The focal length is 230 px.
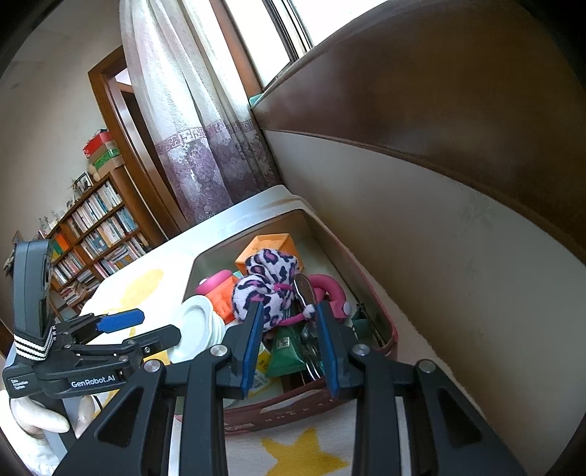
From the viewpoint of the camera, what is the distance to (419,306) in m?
0.201

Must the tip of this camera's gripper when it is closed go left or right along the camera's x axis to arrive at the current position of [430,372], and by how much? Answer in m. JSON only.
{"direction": "right", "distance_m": 0.048}

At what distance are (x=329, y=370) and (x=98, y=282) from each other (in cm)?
239.7

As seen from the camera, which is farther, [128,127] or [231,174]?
[128,127]

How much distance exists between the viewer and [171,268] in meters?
0.462

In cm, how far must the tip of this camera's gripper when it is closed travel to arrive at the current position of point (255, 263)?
8.4

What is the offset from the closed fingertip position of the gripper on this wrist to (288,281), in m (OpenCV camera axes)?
(0.000, -0.008, 0.070)

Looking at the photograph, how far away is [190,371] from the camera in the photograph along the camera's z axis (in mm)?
65

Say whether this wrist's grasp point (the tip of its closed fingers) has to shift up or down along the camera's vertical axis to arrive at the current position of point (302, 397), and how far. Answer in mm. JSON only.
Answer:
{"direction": "down", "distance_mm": 50}

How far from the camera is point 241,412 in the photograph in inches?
4.39

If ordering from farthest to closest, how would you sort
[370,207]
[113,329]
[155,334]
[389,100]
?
1. [370,207]
2. [113,329]
3. [155,334]
4. [389,100]

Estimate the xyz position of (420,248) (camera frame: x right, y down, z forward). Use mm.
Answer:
(120, -1, 179)

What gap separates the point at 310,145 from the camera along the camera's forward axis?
362 millimetres

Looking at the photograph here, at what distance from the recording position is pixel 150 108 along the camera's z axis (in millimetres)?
631

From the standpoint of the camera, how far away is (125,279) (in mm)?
545

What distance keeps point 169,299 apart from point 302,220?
27.4cm

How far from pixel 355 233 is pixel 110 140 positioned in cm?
186.2

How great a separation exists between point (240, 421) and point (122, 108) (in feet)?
7.006

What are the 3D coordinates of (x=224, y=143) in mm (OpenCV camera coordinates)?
(-251, -423, 810)

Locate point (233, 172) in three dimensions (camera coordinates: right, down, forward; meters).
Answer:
(-0.221, -0.318, 0.875)

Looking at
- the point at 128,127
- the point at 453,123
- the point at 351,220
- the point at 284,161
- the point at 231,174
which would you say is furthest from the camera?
the point at 128,127

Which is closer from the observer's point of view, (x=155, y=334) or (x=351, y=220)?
(x=155, y=334)

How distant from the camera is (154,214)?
5.415ft

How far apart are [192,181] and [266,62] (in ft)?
1.739

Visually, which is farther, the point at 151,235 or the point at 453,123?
the point at 151,235

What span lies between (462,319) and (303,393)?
14.4 cm

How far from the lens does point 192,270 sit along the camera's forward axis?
29.1cm
